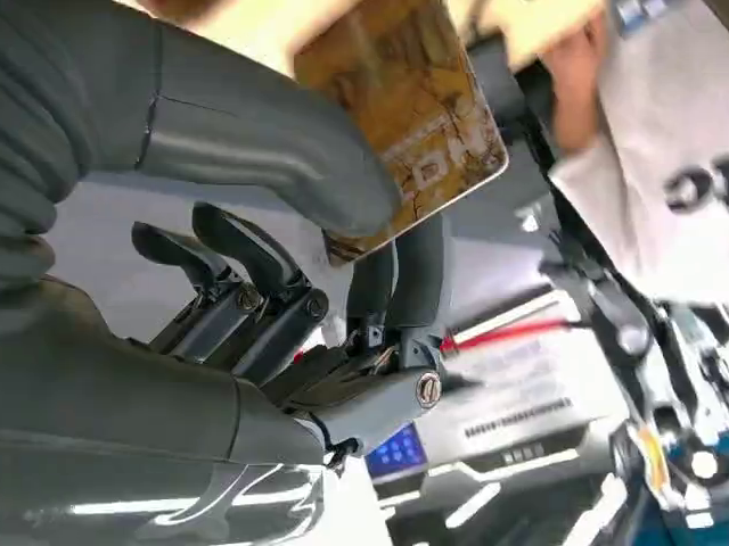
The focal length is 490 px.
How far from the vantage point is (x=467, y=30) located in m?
0.420

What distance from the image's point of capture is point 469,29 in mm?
418

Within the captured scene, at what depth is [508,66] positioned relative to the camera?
478 millimetres

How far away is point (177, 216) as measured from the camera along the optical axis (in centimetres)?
207.1

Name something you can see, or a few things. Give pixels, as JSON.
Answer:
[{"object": "card", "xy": [411, 126]}]

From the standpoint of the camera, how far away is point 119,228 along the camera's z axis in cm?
198.3

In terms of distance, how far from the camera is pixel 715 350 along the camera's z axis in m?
3.562

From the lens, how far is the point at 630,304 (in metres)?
1.639

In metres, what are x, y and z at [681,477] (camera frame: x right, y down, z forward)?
(1.152, 0.743, 1.699)

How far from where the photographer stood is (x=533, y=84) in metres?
0.869
